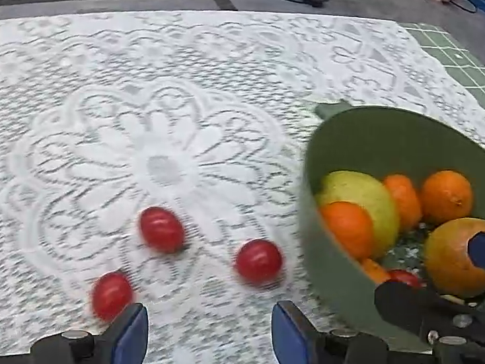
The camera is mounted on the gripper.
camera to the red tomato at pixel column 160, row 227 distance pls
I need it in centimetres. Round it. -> Around 33 cm.
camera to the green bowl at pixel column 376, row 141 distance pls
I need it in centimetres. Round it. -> Around 38 cm.
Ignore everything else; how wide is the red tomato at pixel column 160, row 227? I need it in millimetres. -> Close to 28 mm.
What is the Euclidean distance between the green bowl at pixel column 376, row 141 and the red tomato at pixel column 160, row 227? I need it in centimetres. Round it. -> approx 18 cm
